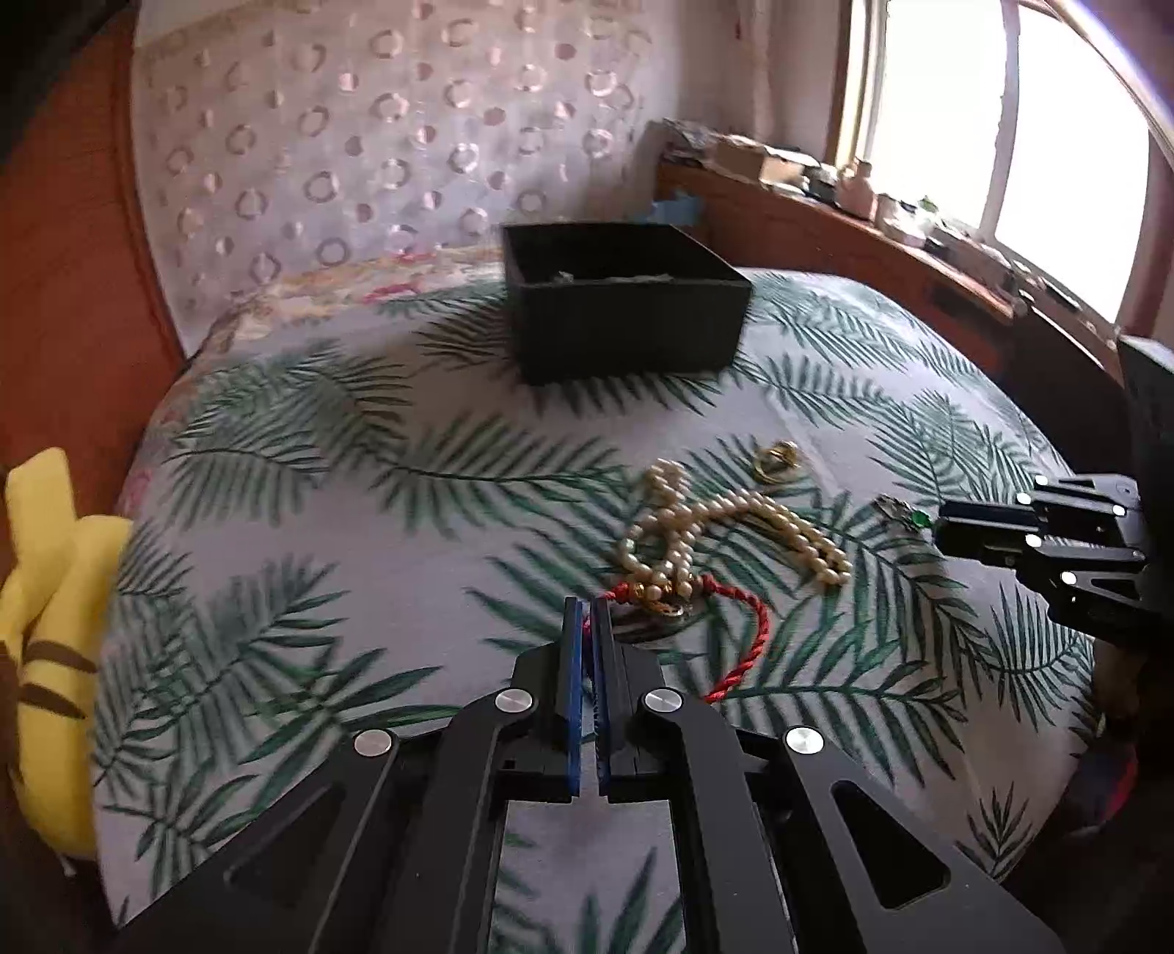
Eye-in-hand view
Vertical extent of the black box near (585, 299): 5.7 centimetres.
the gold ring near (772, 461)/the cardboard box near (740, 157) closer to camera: The gold ring.
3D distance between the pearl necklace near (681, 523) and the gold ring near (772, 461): 6.5 centimetres.
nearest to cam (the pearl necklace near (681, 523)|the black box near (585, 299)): The pearl necklace.
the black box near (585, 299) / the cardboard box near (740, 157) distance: 186.1 centimetres.
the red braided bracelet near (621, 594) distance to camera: 14.9 centimetres.
